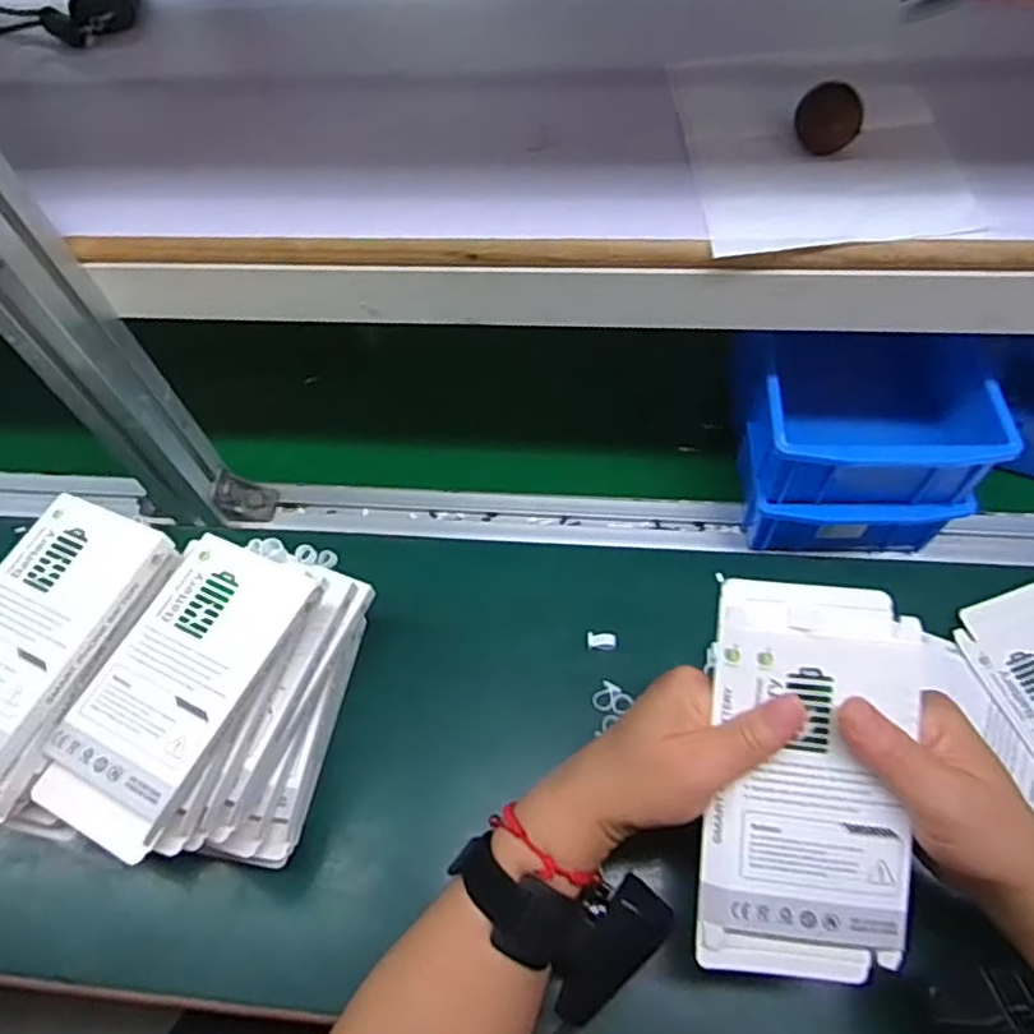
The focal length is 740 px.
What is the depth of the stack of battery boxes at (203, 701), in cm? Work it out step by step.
Edges: (231, 544), (132, 864)
Real size ≈ 19.4 cm
Size in pixels = √((231 - 132)² + (864 - 544)²) = 335 px
Distance = focal length × real size / size in pixels = 740 × 19.4 / 335 = 42.9 cm
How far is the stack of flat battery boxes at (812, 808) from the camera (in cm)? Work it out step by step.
Edges: (825, 587), (794, 979)
Real size ≈ 17.4 cm
Size in pixels = √((825 - 794)² + (979 - 587)²) = 393 px
Distance = focal length × real size / size in pixels = 740 × 17.4 / 393 = 32.8 cm
